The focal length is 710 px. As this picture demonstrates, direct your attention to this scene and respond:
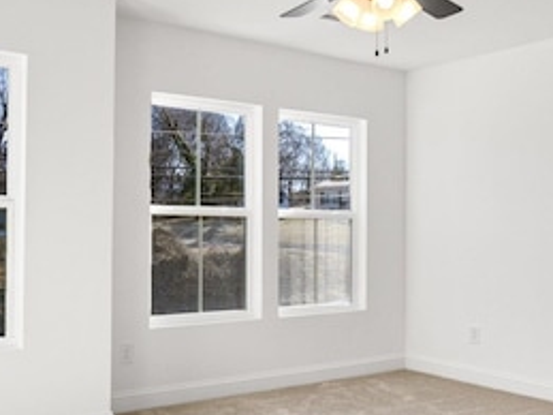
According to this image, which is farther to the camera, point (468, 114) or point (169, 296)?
point (468, 114)

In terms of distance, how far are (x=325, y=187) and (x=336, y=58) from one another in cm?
102

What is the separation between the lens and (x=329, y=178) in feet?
19.1

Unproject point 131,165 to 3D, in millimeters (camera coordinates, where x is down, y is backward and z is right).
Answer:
(-271, -4568, -960)

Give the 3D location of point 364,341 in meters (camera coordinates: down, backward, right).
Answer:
(1.10, -5.84, 0.70)

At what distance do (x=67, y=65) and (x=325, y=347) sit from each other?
2974 mm

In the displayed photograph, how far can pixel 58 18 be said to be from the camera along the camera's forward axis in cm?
385

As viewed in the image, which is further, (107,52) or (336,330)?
(336,330)

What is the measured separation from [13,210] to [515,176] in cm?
361

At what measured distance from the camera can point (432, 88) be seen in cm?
603

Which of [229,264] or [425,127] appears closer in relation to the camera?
[229,264]

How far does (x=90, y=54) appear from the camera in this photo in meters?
3.98

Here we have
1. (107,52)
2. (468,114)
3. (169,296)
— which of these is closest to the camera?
(107,52)

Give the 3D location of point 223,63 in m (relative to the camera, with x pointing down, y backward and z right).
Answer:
(-1.02, -5.01, -0.39)

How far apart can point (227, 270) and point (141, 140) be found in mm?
1174

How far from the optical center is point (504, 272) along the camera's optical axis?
545cm

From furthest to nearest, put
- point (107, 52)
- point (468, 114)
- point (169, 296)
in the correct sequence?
point (468, 114)
point (169, 296)
point (107, 52)

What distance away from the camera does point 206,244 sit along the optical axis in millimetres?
5029

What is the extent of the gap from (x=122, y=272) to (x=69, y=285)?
26.7 inches

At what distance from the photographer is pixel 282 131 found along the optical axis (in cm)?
549

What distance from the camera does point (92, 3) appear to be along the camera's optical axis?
3986 mm

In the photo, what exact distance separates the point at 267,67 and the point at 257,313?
1817 millimetres

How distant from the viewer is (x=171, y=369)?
4.71m
